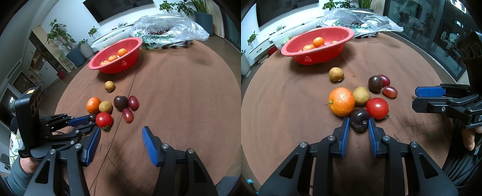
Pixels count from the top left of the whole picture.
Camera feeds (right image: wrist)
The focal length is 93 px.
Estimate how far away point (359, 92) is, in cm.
13.2
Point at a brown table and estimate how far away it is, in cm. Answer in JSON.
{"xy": [286, 105], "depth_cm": 13.2}
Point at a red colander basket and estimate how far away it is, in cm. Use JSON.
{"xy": [319, 57], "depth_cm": 16.7}
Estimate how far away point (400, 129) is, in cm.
12.6
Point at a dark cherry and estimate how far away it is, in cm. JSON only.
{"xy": [359, 120], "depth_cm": 11.0}
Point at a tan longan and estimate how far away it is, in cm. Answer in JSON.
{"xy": [361, 95], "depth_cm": 13.1}
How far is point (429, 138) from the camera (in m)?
0.116
